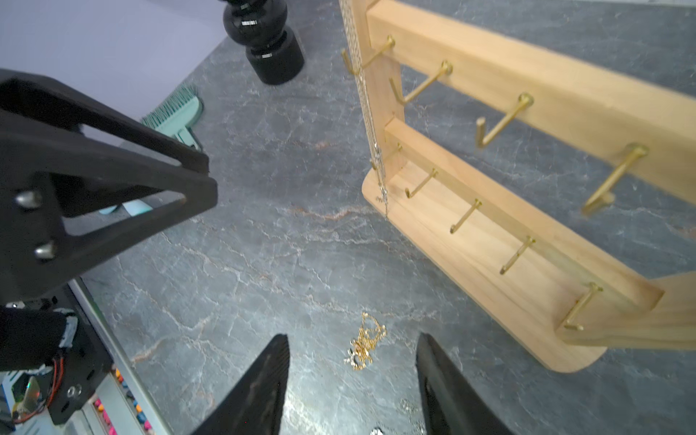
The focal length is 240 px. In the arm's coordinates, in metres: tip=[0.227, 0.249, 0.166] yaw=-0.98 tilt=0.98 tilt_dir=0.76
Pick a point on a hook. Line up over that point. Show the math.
Hook: pixel (525, 98)
Where the gripper would land: (390, 351)
Offset right in the image ≈ 0.080 m
Offset up in the image ≈ 0.087 m
Image right, in the arm's axes = (cos(yaw), sin(yaw)) = (cos(-0.98), sin(-0.98)) = (0.557, -0.830)
Image up, in the arm's axes = (-sin(yaw), cos(yaw)) = (0.830, 0.557)
Move = offset right × image right + offset up × image up = 0.080 × (0.557, -0.830) + 0.087 × (0.830, 0.557) = (0.117, -0.018) m
Target = tip + move = (0.227, 0.249) + (0.117, -0.018) = (0.344, 0.231) m
Length of the move = √(0.117² + (-0.018)²) = 0.118 m
Lined up already (within 0.02 m)? 0.118 ≥ 0.02, so no
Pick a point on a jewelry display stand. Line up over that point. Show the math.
Jewelry display stand: pixel (564, 296)
Where the gripper would land: (390, 351)
Offset right in the image ≈ 0.149 m
Offset up in the image ≈ 0.040 m
Image right, in the arm's axes = (cos(yaw), sin(yaw)) = (cos(-0.98), sin(-0.98)) = (0.557, -0.830)
Image up, in the arm's axes = (-sin(yaw), cos(yaw)) = (0.830, 0.557)
Move = offset right × image right + offset up × image up = 0.149 × (0.557, -0.830) + 0.040 × (0.830, 0.557) = (0.116, -0.101) m
Target = tip + move = (0.227, 0.249) + (0.116, -0.101) = (0.343, 0.148) m
Length of the move = √(0.116² + (-0.101)²) = 0.154 m
Lined up already (within 0.02 m)? 0.154 ≥ 0.02, so no
